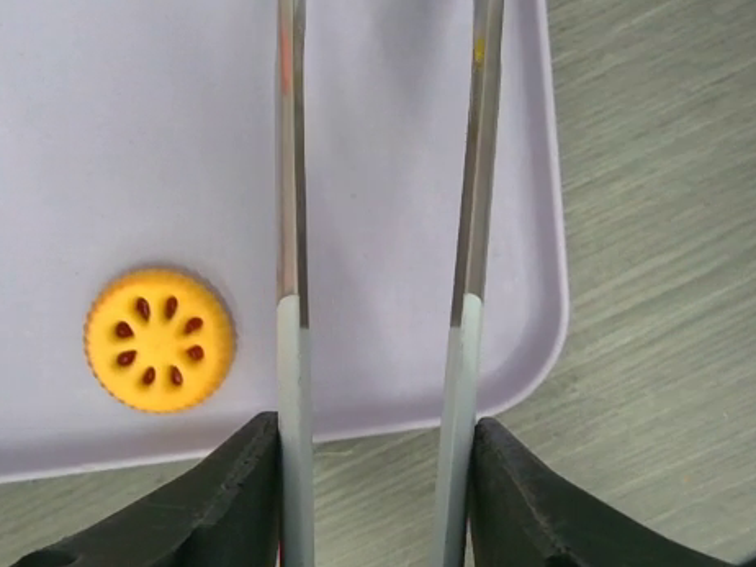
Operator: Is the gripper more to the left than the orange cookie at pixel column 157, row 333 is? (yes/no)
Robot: no
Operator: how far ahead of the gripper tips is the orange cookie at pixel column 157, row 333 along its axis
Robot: ~61 millimetres
